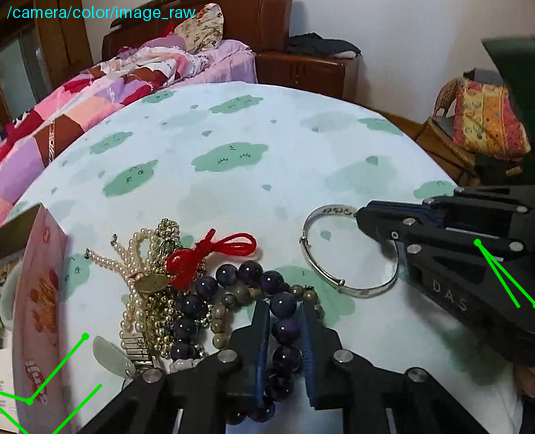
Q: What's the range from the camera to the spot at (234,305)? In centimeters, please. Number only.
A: 13.3
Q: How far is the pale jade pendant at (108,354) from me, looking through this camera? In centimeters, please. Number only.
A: 10.8
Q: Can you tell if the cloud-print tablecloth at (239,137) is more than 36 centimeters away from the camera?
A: No.
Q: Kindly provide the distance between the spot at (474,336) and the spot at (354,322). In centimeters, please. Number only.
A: 8.9
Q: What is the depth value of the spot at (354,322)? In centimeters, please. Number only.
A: 12.1
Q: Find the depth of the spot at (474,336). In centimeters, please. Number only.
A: 10.2
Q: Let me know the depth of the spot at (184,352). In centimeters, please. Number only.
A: 10.9
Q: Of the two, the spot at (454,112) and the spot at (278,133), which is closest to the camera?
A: spot at (278,133)
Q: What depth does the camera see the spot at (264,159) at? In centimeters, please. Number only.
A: 22.5
